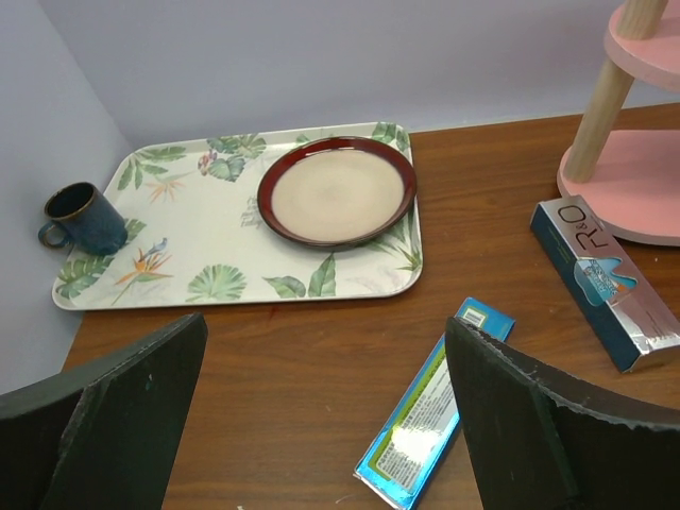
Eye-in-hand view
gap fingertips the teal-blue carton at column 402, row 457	21.7 centimetres
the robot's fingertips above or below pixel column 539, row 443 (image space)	above
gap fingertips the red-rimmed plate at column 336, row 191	40.8 centimetres
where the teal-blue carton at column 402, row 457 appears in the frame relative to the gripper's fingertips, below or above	below
